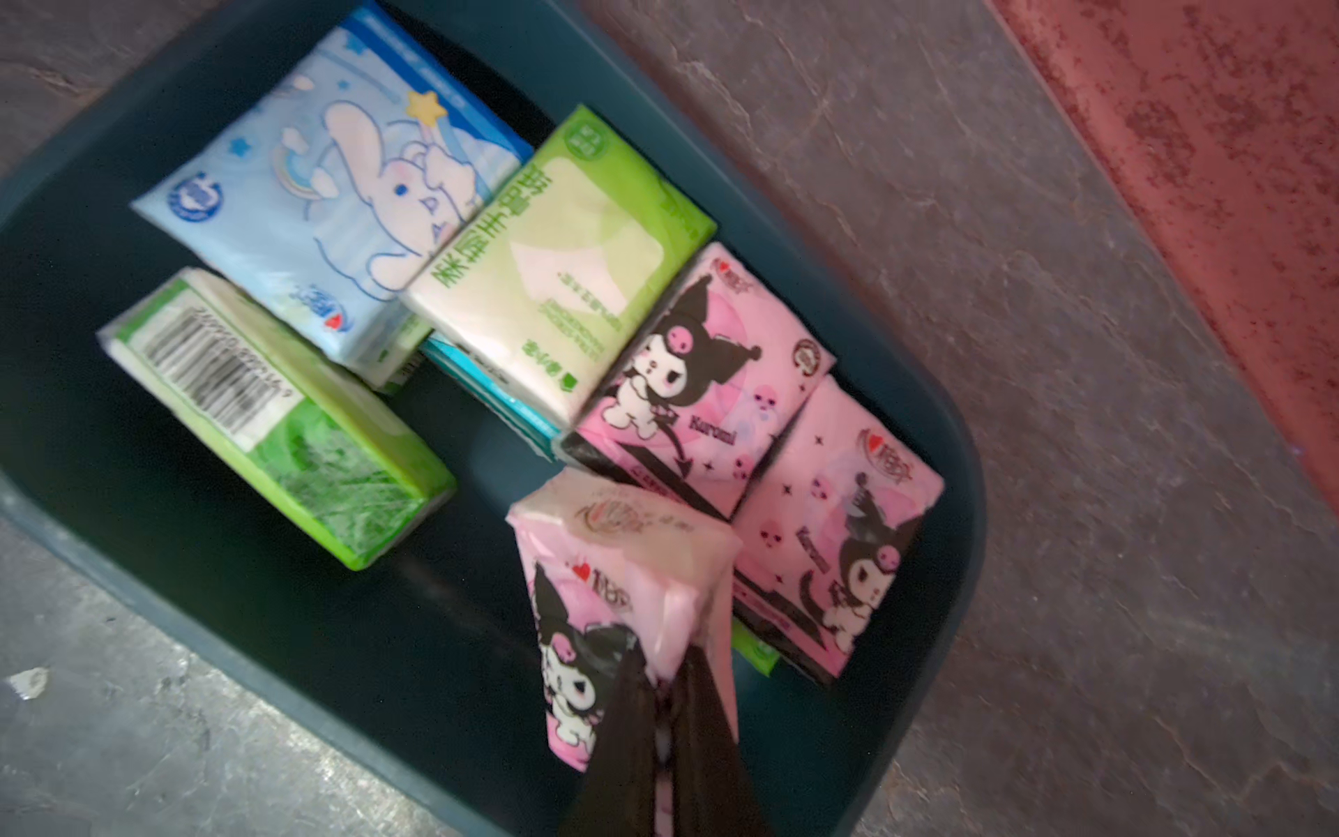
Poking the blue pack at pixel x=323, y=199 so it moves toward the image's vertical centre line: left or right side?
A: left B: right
A
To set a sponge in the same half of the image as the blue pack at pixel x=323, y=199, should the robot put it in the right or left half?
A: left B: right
A
